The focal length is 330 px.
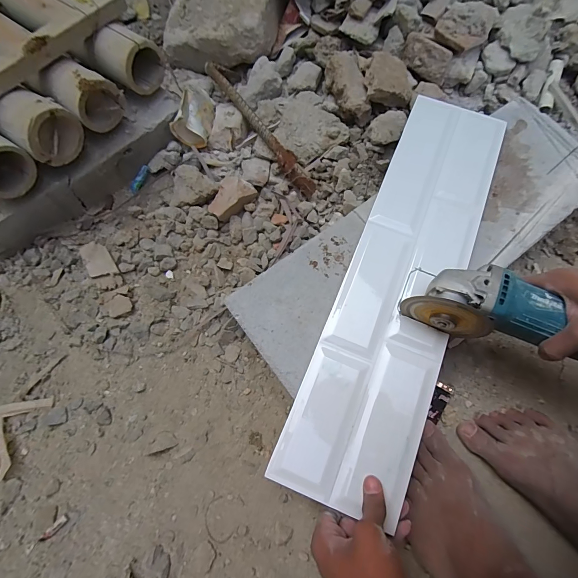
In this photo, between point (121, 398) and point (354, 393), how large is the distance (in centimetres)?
31.6

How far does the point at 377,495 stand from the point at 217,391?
0.790ft

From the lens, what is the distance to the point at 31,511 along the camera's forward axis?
39.9cm

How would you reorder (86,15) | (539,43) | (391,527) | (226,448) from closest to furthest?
(391,527) → (226,448) → (86,15) → (539,43)

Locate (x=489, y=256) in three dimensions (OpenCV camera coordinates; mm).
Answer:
(282, -46, 447)

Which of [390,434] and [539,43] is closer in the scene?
[390,434]

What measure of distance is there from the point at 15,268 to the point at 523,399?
791mm

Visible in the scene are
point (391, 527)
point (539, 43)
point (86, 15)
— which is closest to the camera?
point (391, 527)

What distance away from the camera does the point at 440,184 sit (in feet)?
1.573

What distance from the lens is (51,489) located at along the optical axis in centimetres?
40.7

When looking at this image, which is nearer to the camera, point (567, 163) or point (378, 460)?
point (378, 460)

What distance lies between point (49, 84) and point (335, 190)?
1.400ft

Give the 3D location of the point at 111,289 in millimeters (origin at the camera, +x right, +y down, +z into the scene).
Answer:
(-269, 1, 511)

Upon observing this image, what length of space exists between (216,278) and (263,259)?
3.23 inches

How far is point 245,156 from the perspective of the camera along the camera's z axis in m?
0.590

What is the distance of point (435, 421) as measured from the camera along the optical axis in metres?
0.439

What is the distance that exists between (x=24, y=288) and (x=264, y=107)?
0.486 metres

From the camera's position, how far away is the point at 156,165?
23.68 inches

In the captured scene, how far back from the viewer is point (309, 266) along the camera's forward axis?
1.460 feet

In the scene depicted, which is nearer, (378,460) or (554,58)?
(378,460)

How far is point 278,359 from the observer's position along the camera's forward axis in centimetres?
40.7

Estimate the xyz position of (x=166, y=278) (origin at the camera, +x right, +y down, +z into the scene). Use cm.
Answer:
(-19.5, -1.6, 53.4)

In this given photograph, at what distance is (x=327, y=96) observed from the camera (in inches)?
23.25
